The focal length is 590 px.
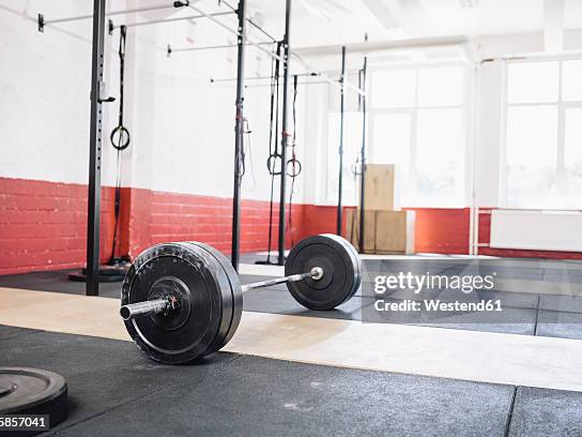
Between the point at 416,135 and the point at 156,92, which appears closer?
the point at 156,92

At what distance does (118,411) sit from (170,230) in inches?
211

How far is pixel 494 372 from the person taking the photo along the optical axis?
2.18 metres

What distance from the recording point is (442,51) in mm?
9430

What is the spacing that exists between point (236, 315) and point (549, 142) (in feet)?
28.5

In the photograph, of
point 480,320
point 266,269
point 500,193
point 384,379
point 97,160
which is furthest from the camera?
point 500,193

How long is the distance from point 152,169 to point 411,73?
18.9ft

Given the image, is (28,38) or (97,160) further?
(28,38)

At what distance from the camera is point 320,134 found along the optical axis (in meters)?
11.1

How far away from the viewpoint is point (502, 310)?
375 centimetres

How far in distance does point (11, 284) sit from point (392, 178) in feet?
20.7

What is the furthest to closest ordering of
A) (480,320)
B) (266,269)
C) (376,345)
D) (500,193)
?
(500,193) → (266,269) → (480,320) → (376,345)

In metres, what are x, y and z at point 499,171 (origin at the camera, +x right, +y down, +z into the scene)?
(3.43, -0.77, 9.65)

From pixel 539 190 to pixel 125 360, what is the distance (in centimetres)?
877

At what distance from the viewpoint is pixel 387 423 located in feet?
5.22

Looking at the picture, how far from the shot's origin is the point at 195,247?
2185 millimetres

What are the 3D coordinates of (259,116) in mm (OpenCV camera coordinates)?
(-476, -1543, 8918)

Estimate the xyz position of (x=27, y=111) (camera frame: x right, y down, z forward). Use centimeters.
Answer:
(-226, -91, 510)

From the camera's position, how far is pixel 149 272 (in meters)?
2.22

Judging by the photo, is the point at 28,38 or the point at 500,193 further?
the point at 500,193

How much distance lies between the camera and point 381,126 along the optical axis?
35.0ft

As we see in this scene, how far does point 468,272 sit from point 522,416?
4.97 m

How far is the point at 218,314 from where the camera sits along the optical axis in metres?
2.08
